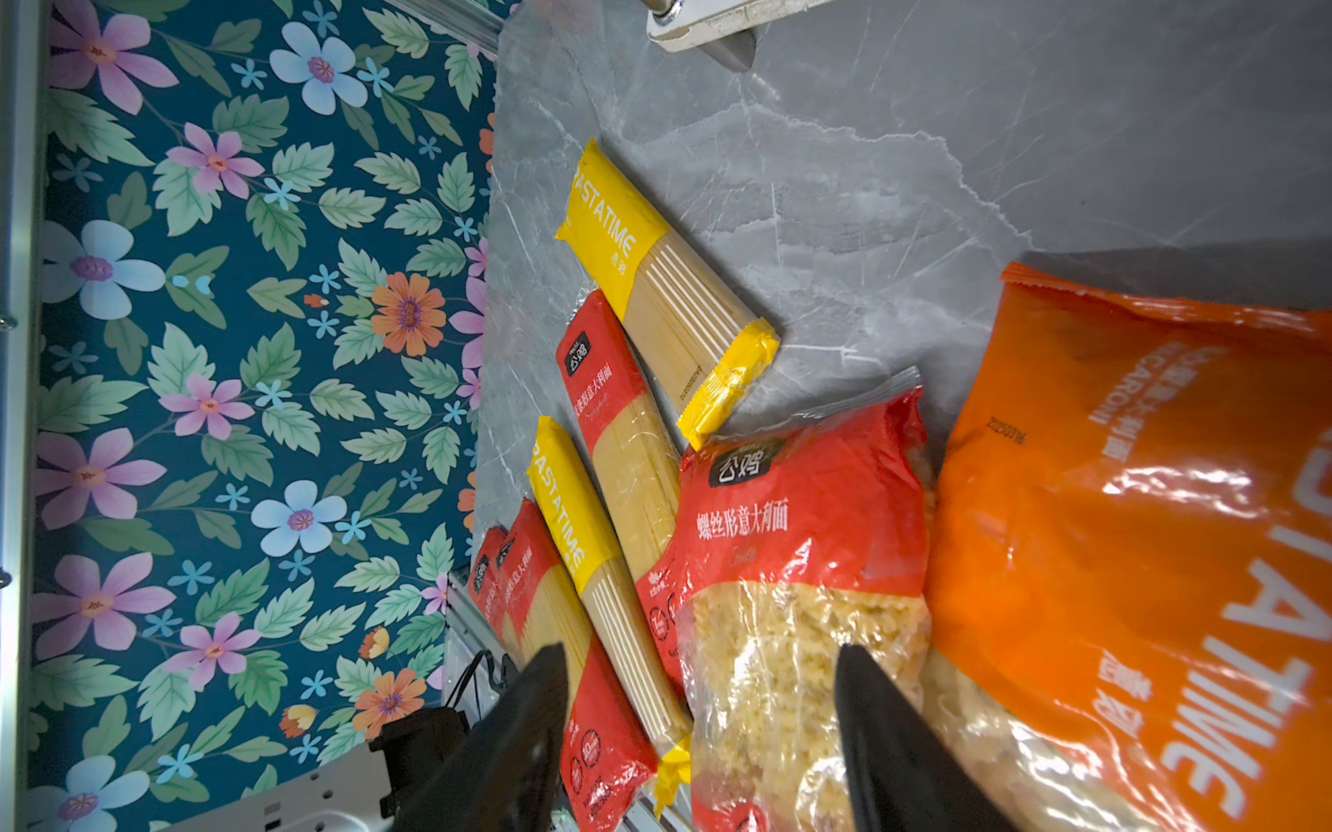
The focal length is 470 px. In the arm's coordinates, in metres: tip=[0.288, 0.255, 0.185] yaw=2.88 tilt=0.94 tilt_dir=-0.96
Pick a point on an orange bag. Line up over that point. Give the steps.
Orange bag: pixel (1167, 489)
Spot straight below the gripper: (917, 571)
Offset right in the image ≈ 0.067 m
Offset up in the image ≈ 0.032 m
Image right, in the arm's axes = (cos(yaw), sin(yaw)) = (cos(2.88), sin(2.88)) = (-0.966, 0.259)
Image up, in the arm's axes = (-sin(yaw), cos(yaw)) = (-0.259, -0.966)
Move = offset right · image right + offset up · image up = 0.067 · (-0.966, 0.259) + 0.032 · (-0.259, -0.966) = (-0.073, -0.014) m
New position = tip + move = (0.288, 0.255) + (-0.073, -0.014) = (0.215, 0.241) m
Length of the move = √((-0.073)² + (-0.014)²) = 0.074 m
Lined up before moving (within 0.02 m)? 0.074 ≥ 0.02, so no
